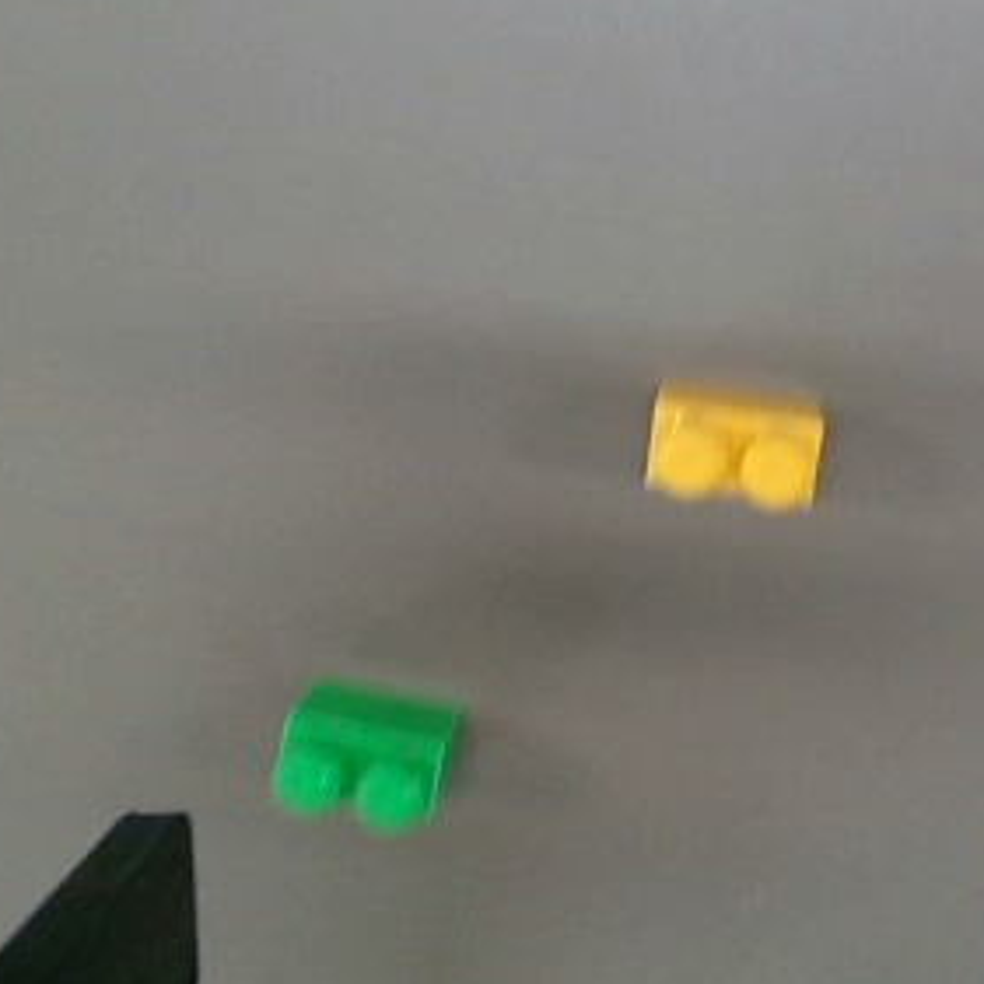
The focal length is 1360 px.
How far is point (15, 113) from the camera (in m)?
0.517
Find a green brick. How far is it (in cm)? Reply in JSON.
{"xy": [362, 744], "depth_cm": 53.0}
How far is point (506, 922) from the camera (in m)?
0.590
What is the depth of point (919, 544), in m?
0.549
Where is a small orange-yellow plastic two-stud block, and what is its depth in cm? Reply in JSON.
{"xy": [726, 442], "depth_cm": 49.9}
